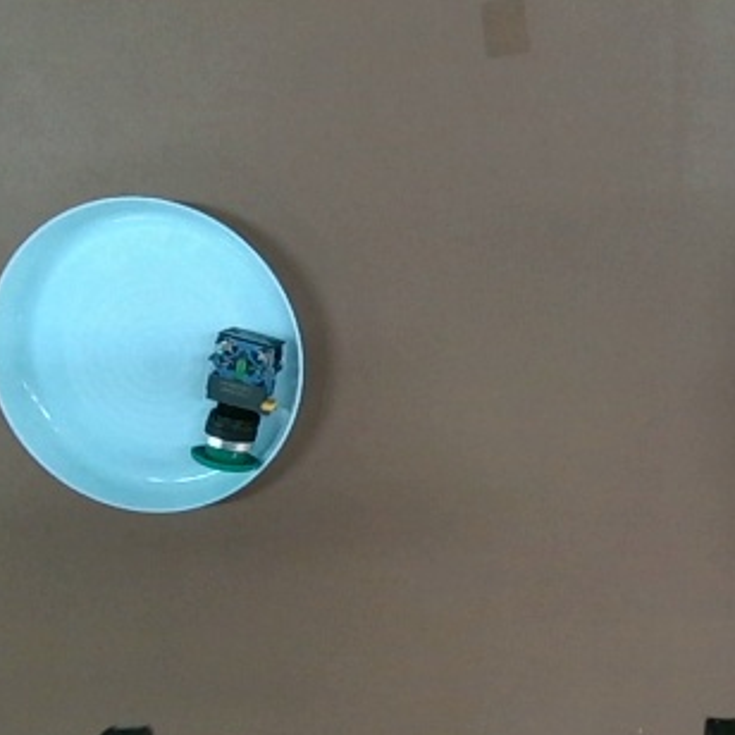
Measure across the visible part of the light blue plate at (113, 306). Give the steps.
Physical size ~ 18.2 cm
Edge pixels: (145, 199), (145, 509)
Apparent size = 509 - 199 = 310 px
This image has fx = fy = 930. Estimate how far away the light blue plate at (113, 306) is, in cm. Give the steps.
Depth = focal length * physical size / apparent size = 930 * 18.2 / 310 = 54.6 cm
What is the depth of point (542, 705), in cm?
58.4
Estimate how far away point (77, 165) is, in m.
0.527
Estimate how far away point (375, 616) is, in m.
0.576
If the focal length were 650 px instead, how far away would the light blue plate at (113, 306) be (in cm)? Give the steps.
Depth = focal length * physical size / apparent size = 650 * 18.2 / 310 = 38.2 cm
